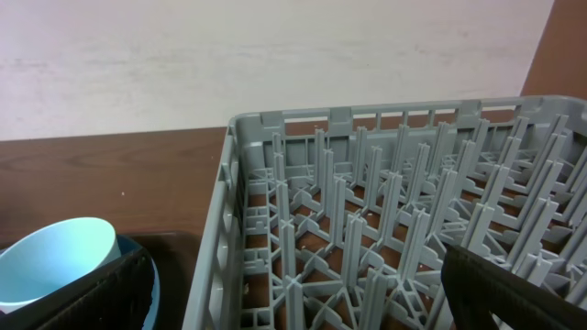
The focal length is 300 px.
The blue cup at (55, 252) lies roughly 9.1 in from the fingertips.
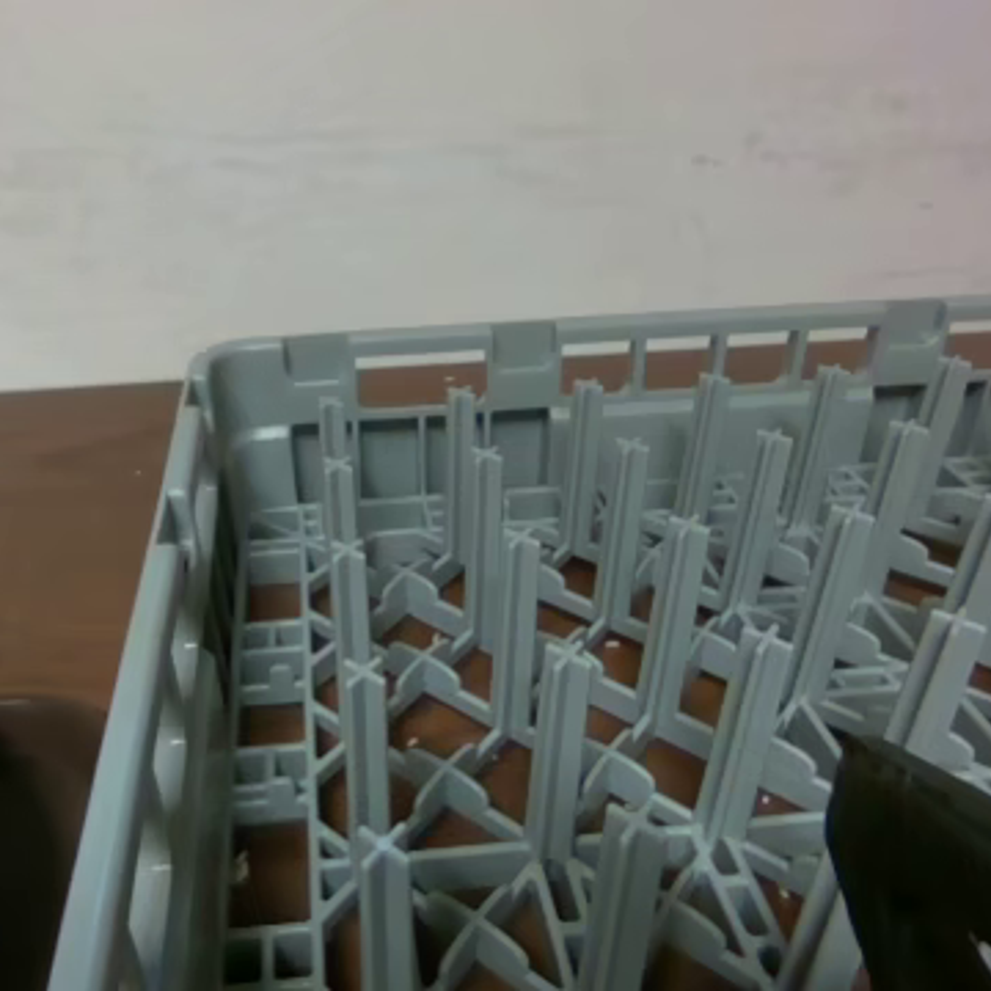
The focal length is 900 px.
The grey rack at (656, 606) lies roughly 9.4 in from the fingertips.
